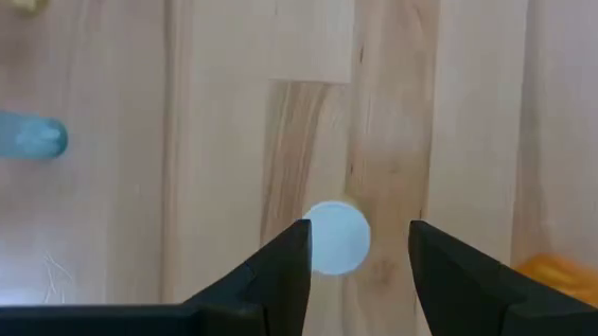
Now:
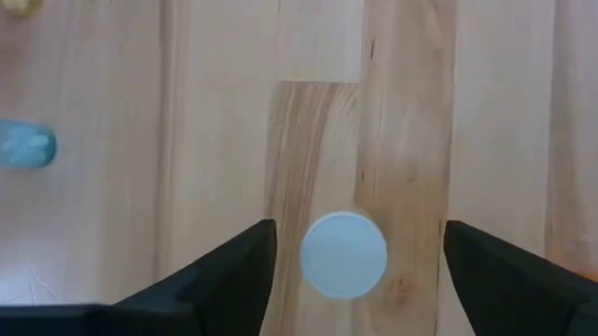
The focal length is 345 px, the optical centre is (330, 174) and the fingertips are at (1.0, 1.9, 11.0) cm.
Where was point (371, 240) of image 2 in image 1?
[357, 226]
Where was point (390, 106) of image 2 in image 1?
[377, 105]
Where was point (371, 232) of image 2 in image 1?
[357, 219]
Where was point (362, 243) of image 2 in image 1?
[349, 230]
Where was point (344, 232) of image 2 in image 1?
[333, 220]
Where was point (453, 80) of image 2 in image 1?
[434, 80]
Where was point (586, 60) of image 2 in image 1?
[553, 65]
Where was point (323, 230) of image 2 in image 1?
[315, 218]
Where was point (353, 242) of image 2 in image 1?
[341, 229]
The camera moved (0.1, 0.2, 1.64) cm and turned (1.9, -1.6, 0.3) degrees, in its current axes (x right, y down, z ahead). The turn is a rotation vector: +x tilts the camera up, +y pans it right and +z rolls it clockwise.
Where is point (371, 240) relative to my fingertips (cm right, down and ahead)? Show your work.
Match in image 1: (357, 226)
Lens distortion: small
Corrected for the turn = (357, 226) rotated by (-1.9, 1.6, -0.3) degrees = (367, 238)
Parallax in x = 367 - 371 = -4 px, too small to triangulate
Depth ≈ 10.3 cm
Right of the camera = (x - centre x) · depth / focal length = (371 - 330) · 10.3 / 345 = 1.2 cm
Down from the camera = (y - centre y) · depth / focal length = (240 - 174) · 10.3 / 345 = 2.0 cm
Offset = (right, down, depth) - fingertips = (1.2, 2.0, 10.3) - (1.0, 1.9, 11.0) = (0.2, 0.1, -0.7) cm
Between the fingers? yes
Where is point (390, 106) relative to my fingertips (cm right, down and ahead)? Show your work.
Match in image 1: (377, 105)
Lens distortion: small
Corrected for the turn = (377, 105) rotated by (-1.9, 1.6, -0.3) degrees = (386, 116)
Parallax in y = 116 - 106 = 10 px
Pixels from centre = 116 - 174 = -58 px
Depth = (focal length · move down - pixels from centre · move ahead) / parallax = (345 · 0.2 - (-58) · 1.64) / 10 = (69 - (-95.12)) / 10 = 164.12 / 10 = 16.4 cm
Right of the camera = (x - centre x) · depth / focal length = (390 - 330) · 16.4 / 345 = 2.9 cm
Down from the camera = (y - centre y) · depth / focal length = (106 - 174) · 16.4 / 345 = -3.2 cm
Offset = (right, down, depth) - fingertips = (2.9, -3.2, 16.4) - (1.0, 1.9, 11.0) = (1.9, -5.1, 5.4) cm
Between the fingers? no
